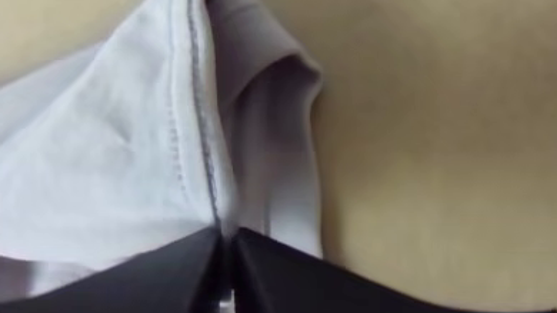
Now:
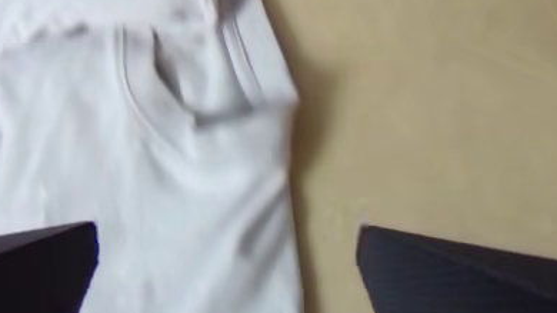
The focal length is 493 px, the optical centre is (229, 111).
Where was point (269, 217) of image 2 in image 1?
out of view
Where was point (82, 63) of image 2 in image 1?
out of view
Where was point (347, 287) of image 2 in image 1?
out of view
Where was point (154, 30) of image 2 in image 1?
out of view
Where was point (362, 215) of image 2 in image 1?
out of view
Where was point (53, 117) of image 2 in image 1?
out of view
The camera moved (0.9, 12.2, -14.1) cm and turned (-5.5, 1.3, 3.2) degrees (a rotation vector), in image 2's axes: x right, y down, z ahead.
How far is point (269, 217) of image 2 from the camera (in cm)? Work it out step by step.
Match in image 1: out of view, so can't triangulate
Depth by eye ≈ 23.9 cm
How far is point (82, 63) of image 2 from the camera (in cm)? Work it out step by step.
Match in image 1: out of view, so can't triangulate
Depth by eye ≈ 30.2 cm
